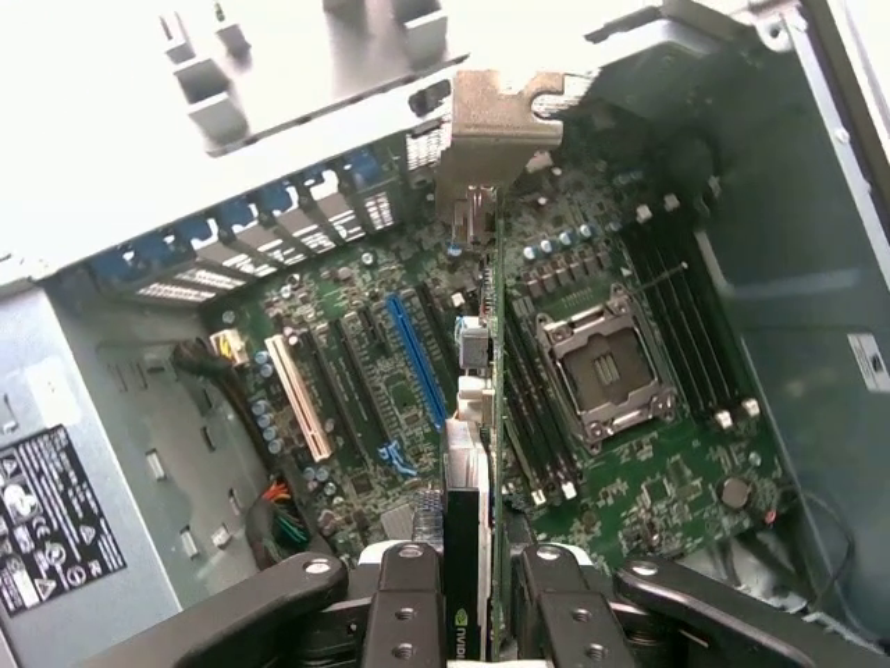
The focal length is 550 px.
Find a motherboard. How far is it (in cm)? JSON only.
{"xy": [634, 446], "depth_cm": 37.4}
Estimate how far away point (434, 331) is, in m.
0.362
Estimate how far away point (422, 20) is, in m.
0.344
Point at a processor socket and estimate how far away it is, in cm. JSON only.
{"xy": [607, 375], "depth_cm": 37.1}
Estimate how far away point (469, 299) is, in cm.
36.0
